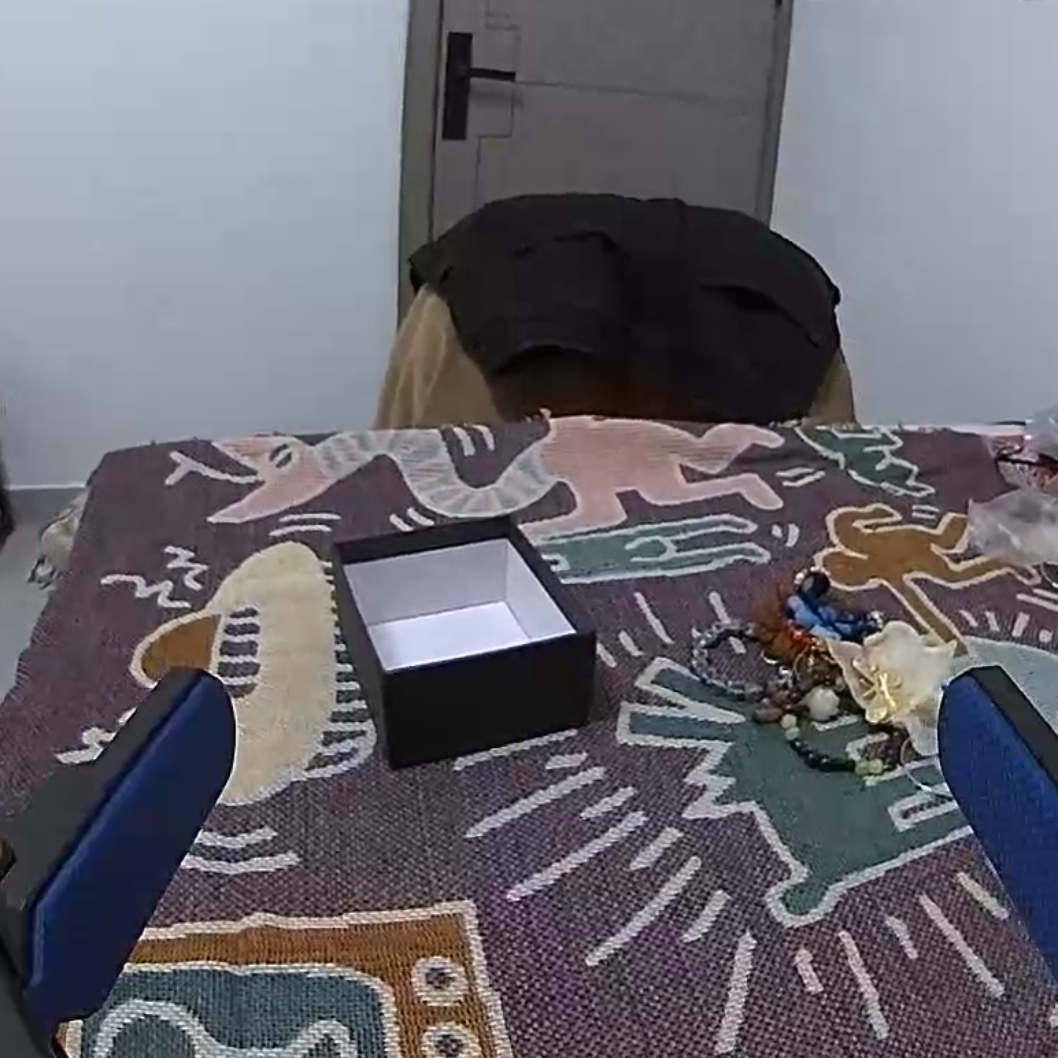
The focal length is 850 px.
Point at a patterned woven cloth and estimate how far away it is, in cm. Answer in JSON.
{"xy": [574, 981], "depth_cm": 26.7}
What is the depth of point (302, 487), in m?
0.605
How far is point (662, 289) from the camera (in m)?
0.926
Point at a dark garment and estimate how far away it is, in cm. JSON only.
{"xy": [629, 295], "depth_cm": 91.6}
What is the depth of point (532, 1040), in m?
0.242
